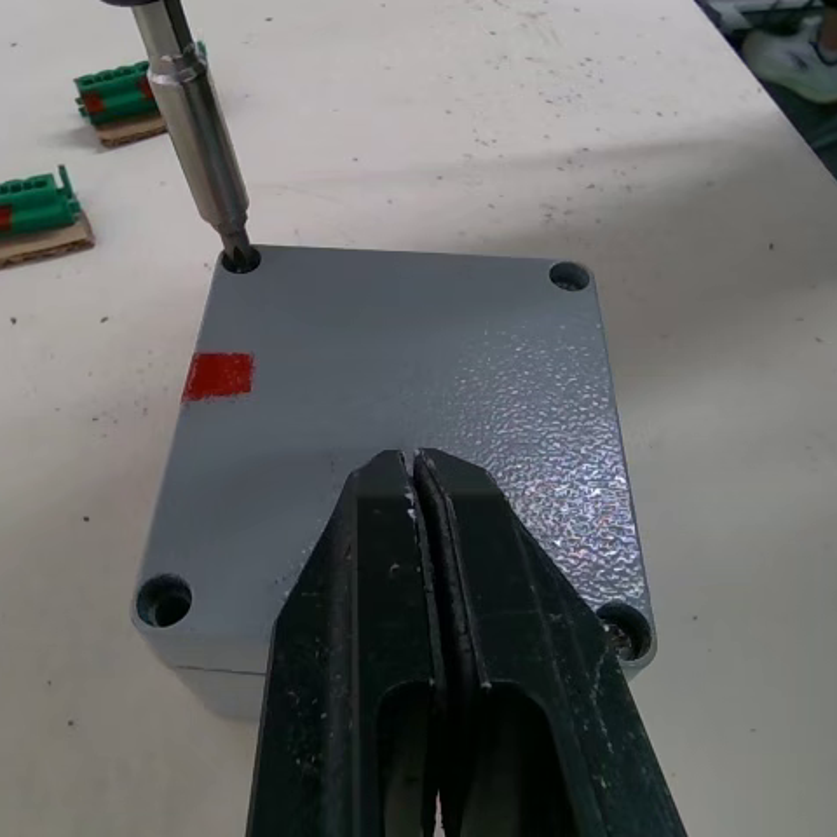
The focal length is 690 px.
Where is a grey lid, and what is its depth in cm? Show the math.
Location: (412, 384)
Edges: (165, 473), (616, 412)
Size in pixels = sqrt((616 - 165)^2 + (473 - 412)^2) = 455 px
Physical size ≈ 7.1 cm
Distance from the camera = focal length * physical size / size in pixels = 690 * 7.1 / 455 = 10.8 cm
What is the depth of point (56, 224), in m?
0.209
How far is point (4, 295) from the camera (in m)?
0.202
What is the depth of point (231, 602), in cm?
9.3
